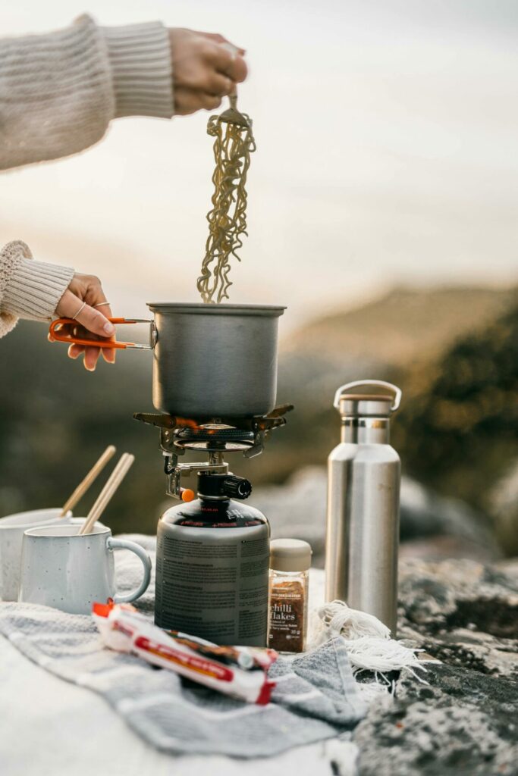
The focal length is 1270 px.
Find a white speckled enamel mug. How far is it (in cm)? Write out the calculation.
Position in the image: (73, 567)
Edge pixels: (23, 567), (150, 569)
Size in pixels = sqrt((150 - 23)^2 + (569 - 567)^2) = 127 px
Real size: about 12.4 cm
Depth = focal length * real size / size in pixels = 1270 * 12.4 / 127 = 124.0 cm
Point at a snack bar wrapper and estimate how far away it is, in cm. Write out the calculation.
Position in the image: (188, 654)
Edge pixels: (93, 617), (273, 686)
Size in pixels = sqrt((273 - 93)^2 + (686 - 617)^2) = 193 px
Real size: about 16.7 cm
Depth = focal length * real size / size in pixels = 1270 * 16.7 / 193 = 109.9 cm
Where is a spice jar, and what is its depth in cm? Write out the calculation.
Position in the image: (288, 593)
Edge pixels: (287, 651), (290, 539)
Size in pixels = sqrt((290 - 287)^2 + (651 - 539)^2) = 112 px
Real size: about 11.2 cm
Depth = focal length * real size / size in pixels = 1270 * 11.2 / 112 = 127.0 cm
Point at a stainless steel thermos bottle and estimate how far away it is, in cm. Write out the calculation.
Position in the image: (365, 504)
Edge pixels: (362, 611), (365, 380)
Size in pixels = sqrt((365 - 362)^2 + (611 - 380)^2) = 231 px
Real size: about 24.1 cm
Depth = focal length * real size / size in pixels = 1270 * 24.1 / 231 = 132.5 cm
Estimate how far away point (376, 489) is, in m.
1.322
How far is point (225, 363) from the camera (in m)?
1.193
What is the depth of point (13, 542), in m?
1.340
